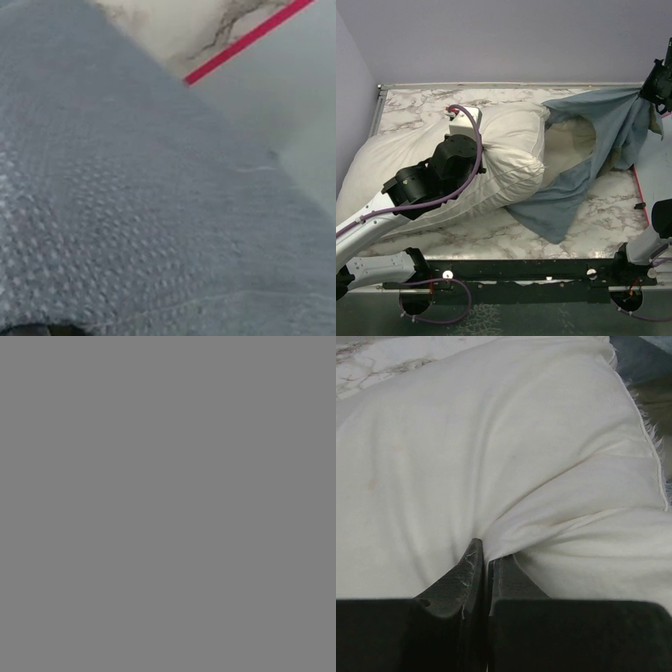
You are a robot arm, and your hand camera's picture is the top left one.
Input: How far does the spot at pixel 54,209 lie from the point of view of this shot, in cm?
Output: 14 cm
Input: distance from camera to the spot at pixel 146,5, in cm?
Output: 47 cm
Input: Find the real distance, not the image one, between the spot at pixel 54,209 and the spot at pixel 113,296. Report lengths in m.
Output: 0.02 m
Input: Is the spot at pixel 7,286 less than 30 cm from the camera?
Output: Yes
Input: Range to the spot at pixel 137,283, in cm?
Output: 14 cm
